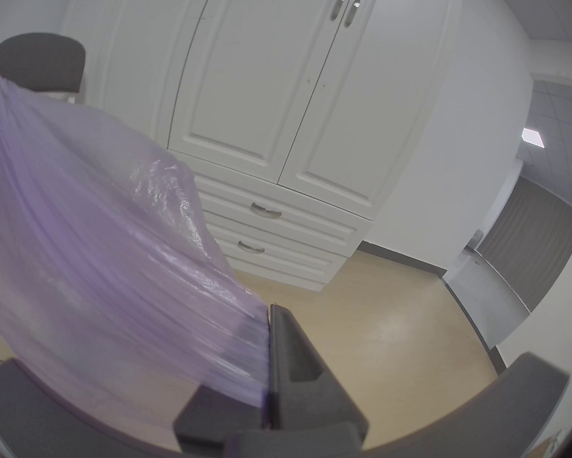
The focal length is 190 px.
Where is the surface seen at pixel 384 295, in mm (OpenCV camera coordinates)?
(639, 430, 1120)

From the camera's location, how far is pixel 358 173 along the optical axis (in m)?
0.598

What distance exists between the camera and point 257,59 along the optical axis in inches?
15.76

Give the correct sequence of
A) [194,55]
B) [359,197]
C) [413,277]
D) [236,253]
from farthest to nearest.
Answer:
[413,277] > [236,253] > [359,197] > [194,55]

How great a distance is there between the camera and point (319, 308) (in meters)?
0.843

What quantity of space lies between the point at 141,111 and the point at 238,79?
35.7cm

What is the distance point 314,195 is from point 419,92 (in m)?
0.506

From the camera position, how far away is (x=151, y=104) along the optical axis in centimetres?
43.5

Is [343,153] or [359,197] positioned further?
[359,197]

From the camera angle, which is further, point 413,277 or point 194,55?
point 413,277

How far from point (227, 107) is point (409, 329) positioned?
4.562ft

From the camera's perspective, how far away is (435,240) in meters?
1.487

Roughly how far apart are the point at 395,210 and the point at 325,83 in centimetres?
115.2

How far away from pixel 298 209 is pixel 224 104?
42.1 centimetres

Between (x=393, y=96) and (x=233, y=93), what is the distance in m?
0.495

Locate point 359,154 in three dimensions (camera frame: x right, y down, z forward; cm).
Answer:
(24.4, -23.6, 56.5)

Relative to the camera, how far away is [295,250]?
76.1 centimetres

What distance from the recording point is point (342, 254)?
771 mm

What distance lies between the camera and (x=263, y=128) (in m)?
0.514

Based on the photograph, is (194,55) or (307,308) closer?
(194,55)

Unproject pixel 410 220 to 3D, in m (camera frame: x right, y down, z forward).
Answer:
(1.000, -0.053, 1.363)

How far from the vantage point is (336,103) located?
479 millimetres

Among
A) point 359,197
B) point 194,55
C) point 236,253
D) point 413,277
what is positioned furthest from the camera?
point 413,277
